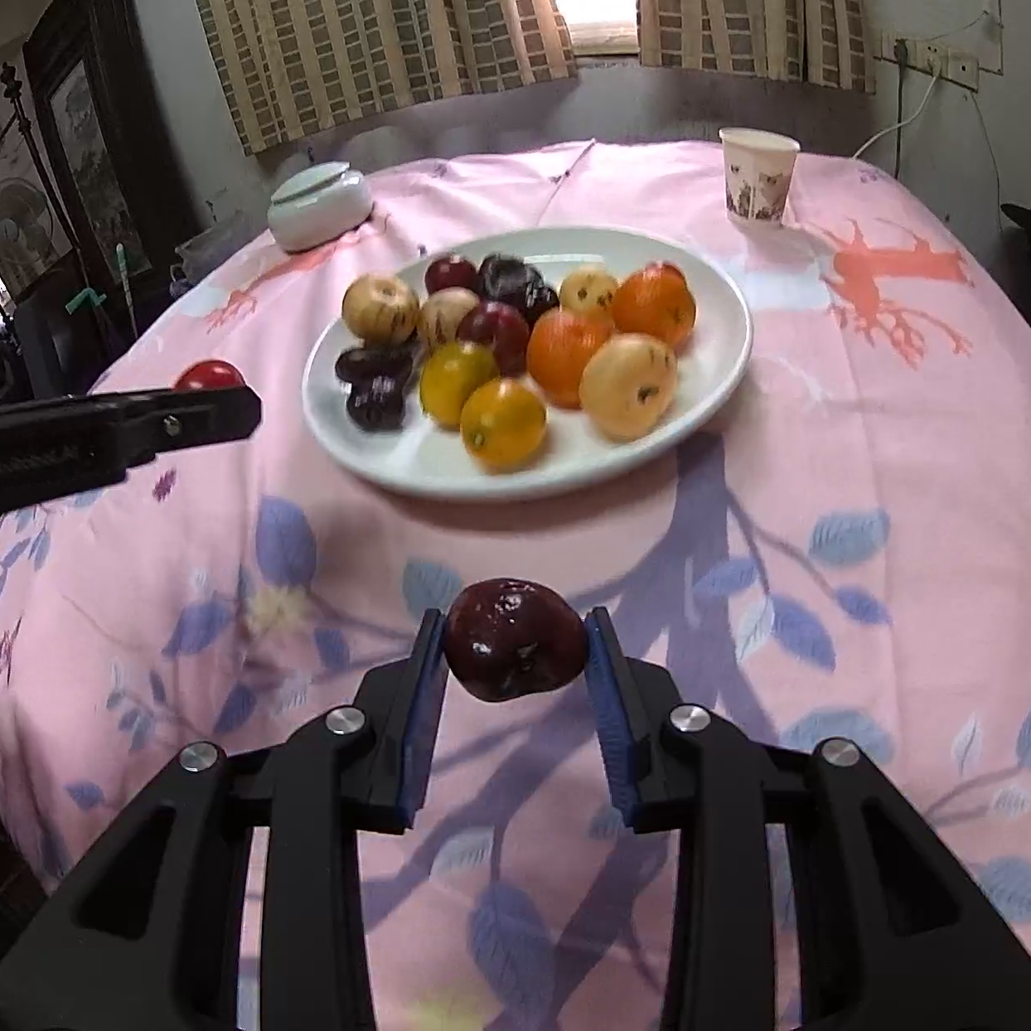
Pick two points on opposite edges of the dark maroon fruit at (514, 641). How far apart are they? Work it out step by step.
Actual size ~ 2.8 cm
Endpoints: (501, 579), (526, 694)
Size in pixels = sqrt((526 - 501)**2 + (694 - 579)**2) = 118 px
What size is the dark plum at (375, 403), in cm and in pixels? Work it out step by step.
Actual size ~ 2.9 cm
Endpoints: (375, 377), (375, 431)
Size in pixels = 431 - 377 = 54 px
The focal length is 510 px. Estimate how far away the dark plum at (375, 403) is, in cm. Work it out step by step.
Distance from the camera = focal length * actual size / size in pixels = 510 * 2.9 / 54 = 27.4 cm
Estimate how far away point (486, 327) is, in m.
0.258
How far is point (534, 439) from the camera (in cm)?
21.9
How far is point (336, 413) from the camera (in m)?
0.266
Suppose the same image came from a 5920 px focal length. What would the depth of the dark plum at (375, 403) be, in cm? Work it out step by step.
Distance from the camera = focal length * actual size / size in pixels = 5920 * 2.9 / 54 = 317.9 cm
